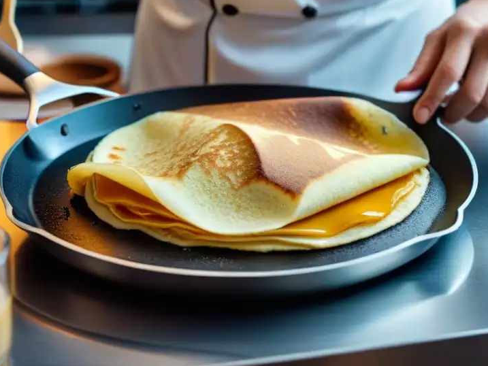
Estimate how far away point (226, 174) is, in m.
0.88
